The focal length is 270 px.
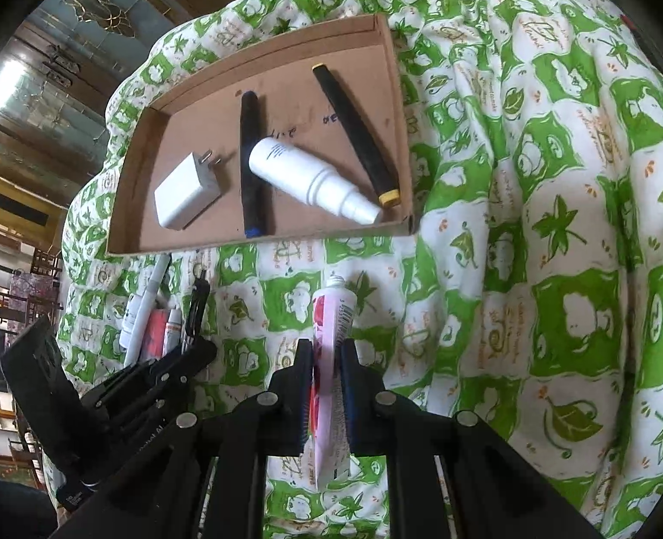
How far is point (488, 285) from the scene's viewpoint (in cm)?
11.8

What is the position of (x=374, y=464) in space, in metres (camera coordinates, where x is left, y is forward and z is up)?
(-0.027, 0.127, -0.117)

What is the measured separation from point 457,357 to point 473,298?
2.8 cm

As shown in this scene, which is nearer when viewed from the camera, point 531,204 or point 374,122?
point 531,204

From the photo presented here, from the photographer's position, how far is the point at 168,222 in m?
0.197

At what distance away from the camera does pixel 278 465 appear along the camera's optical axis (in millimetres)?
148

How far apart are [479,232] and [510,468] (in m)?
0.095

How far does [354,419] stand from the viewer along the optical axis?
7.1cm

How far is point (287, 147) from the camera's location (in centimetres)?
16.1

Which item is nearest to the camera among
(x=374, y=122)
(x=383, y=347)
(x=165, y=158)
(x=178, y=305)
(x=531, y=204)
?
(x=531, y=204)

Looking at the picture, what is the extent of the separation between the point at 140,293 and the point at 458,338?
0.308 meters

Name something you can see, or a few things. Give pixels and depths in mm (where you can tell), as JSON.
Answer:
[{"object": "pink flowered tube", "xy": [333, 310], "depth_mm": 121}, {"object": "tray", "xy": [284, 239]}]

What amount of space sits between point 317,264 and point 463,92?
0.149 meters

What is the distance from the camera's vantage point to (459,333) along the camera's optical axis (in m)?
0.105

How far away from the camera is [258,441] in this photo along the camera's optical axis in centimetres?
5.9

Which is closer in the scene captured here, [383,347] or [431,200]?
[431,200]

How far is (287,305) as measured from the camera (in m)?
0.176

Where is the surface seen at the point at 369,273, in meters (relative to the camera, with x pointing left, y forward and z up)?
(-0.023, 0.159, -0.002)
